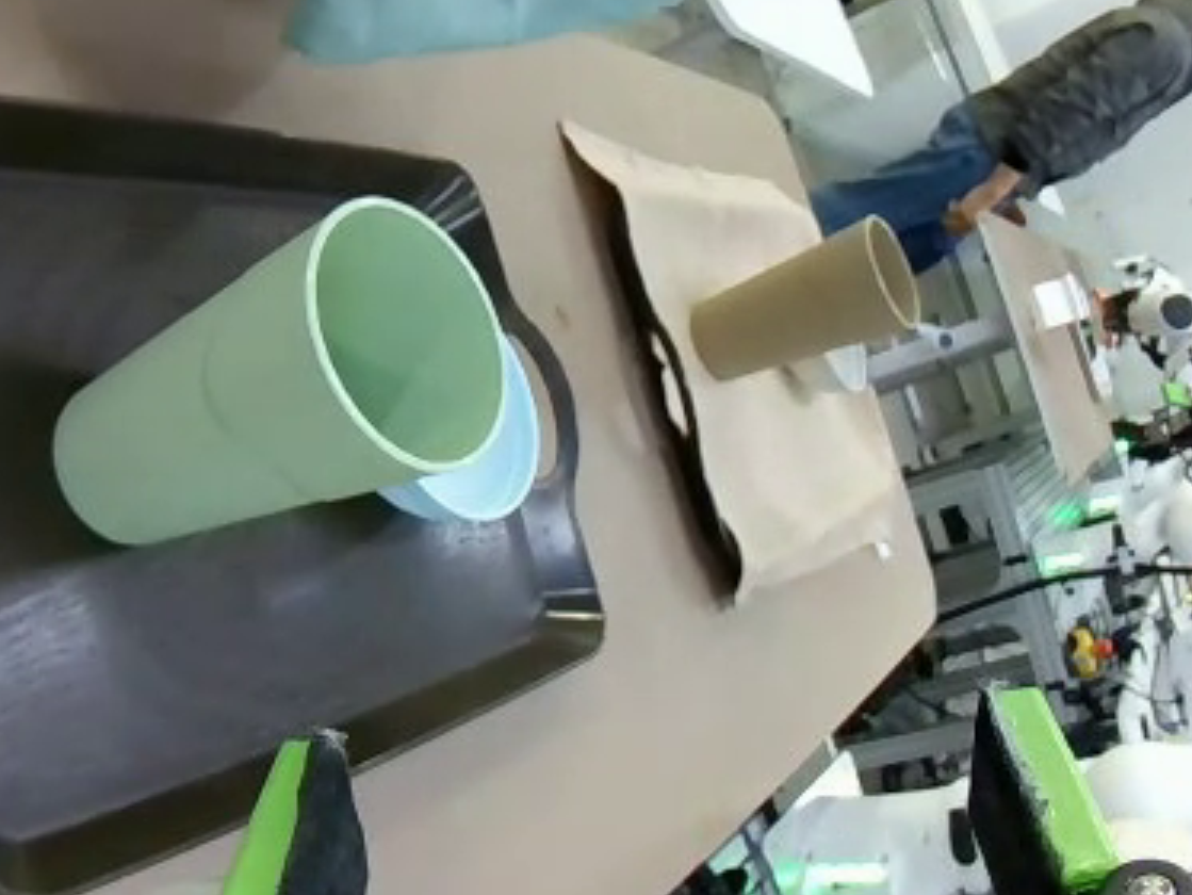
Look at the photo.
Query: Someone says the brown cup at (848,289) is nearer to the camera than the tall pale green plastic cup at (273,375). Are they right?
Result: No.
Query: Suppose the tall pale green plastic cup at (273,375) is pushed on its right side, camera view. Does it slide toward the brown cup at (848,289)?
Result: No.
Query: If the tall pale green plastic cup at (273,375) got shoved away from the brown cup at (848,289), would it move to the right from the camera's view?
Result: No.
